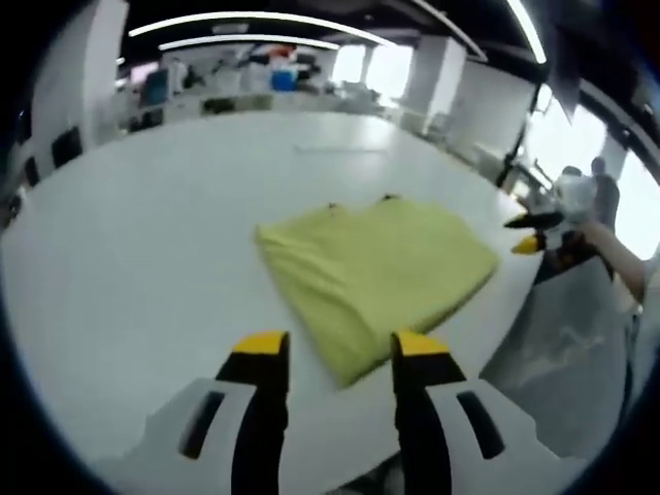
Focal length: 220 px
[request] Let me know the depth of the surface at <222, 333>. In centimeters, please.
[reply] 16.8
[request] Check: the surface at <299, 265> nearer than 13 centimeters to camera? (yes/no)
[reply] no
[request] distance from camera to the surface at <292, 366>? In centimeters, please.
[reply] 16.2
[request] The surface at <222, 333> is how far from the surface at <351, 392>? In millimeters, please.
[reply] 125
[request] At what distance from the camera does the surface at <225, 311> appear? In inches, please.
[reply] 7.3
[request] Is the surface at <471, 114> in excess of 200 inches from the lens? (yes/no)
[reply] no
